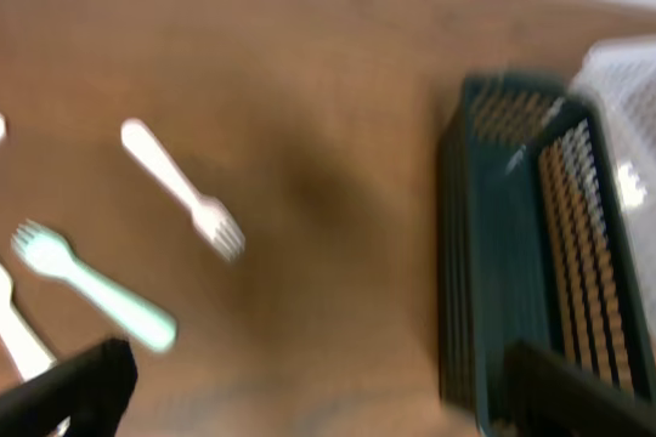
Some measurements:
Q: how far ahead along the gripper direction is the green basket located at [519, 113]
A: approximately 30.7 cm
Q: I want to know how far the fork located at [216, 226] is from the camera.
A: approximately 34.3 cm
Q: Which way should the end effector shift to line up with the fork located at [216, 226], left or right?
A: left
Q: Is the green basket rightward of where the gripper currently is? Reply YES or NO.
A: YES
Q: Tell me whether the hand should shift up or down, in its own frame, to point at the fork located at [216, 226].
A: down
